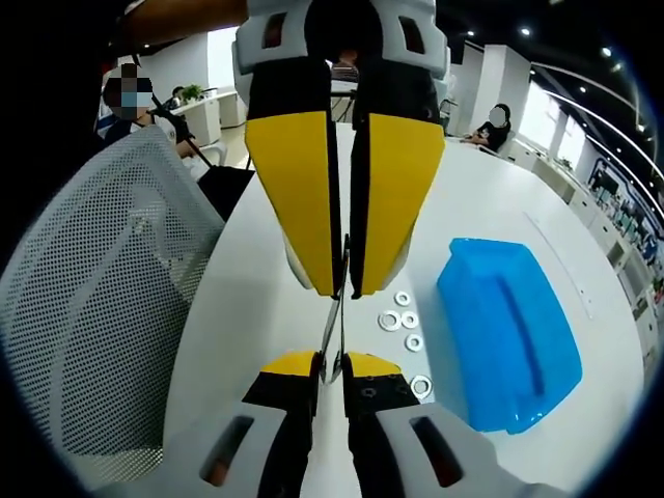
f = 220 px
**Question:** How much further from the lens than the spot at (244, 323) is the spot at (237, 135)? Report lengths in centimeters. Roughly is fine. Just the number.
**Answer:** 280

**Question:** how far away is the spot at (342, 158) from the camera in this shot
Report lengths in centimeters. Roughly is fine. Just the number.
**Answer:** 41

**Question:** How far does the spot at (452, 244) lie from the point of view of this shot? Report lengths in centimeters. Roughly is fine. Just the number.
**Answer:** 17

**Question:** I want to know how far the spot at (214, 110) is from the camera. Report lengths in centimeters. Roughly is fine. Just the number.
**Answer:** 248

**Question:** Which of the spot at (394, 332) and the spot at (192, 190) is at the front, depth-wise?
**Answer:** spot at (394, 332)

